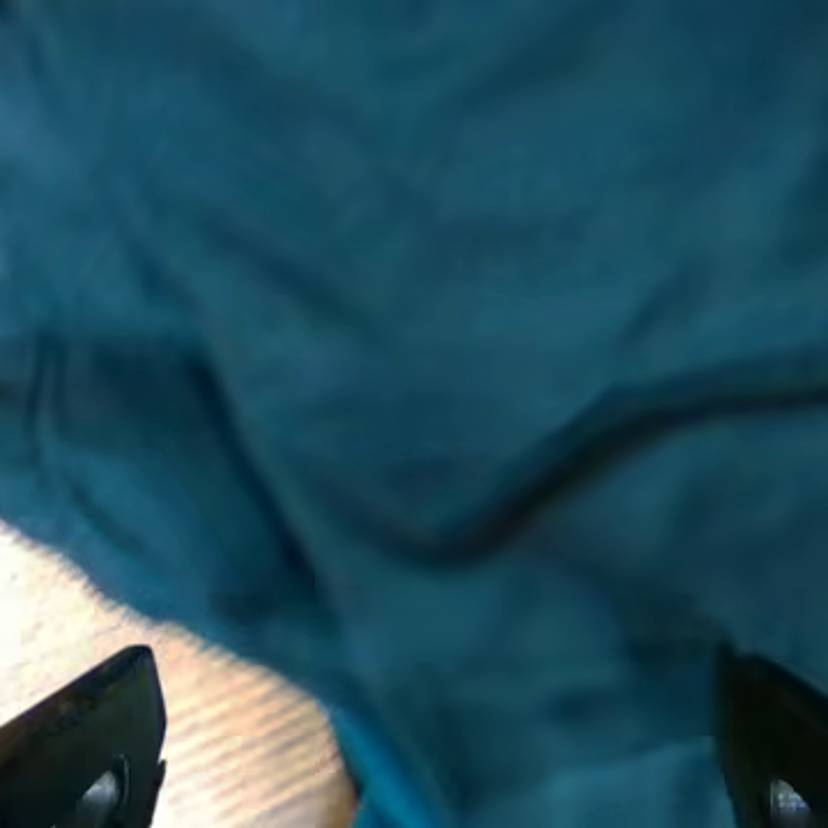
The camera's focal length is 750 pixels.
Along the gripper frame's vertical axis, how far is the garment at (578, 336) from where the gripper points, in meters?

It's 0.038 m up in the gripper's frame.

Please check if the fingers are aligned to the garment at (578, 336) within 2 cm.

nope

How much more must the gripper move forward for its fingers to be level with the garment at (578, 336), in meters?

Still 0.025 m.

